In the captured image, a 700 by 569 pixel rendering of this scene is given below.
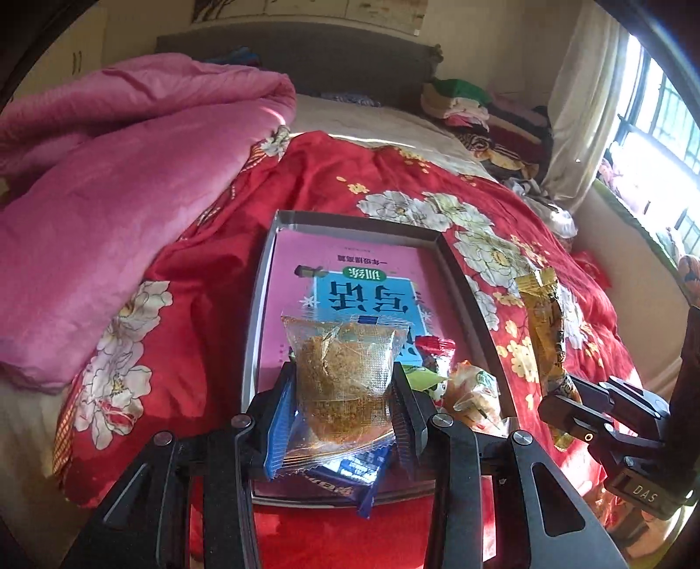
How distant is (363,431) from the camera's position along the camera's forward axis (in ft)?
0.331

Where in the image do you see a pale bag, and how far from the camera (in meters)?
(473,390), 0.177 meters

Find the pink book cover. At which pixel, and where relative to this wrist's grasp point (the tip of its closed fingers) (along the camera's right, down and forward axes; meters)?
[350, 279], offset (0.007, -0.057, 0.166)

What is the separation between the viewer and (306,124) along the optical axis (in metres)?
0.787

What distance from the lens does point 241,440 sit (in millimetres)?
70

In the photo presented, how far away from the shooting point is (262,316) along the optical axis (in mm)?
246

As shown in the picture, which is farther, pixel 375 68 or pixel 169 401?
pixel 375 68

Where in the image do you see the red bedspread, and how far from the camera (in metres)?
(184, 306), 0.246 metres

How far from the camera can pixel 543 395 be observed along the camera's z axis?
0.397 feet

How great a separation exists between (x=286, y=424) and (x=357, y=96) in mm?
1954

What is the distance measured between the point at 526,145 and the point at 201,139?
1943 millimetres

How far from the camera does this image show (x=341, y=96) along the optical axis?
1.411 meters

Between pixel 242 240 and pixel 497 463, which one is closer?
pixel 497 463

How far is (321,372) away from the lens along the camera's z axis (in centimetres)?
10.2

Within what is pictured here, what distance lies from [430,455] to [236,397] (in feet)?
0.556

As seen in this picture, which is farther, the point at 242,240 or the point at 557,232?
the point at 557,232

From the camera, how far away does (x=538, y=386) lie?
24.9cm

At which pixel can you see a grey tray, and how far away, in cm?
(258,314), 23.0 cm

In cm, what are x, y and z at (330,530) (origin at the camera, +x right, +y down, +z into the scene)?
(-1.0, 16.3, 13.9)

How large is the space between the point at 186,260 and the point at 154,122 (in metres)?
0.410

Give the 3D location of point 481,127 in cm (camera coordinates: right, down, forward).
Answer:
(86.4, -109.1, 129.4)

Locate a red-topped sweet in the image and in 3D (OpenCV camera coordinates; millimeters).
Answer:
(435, 348), at (75, 40, 211)
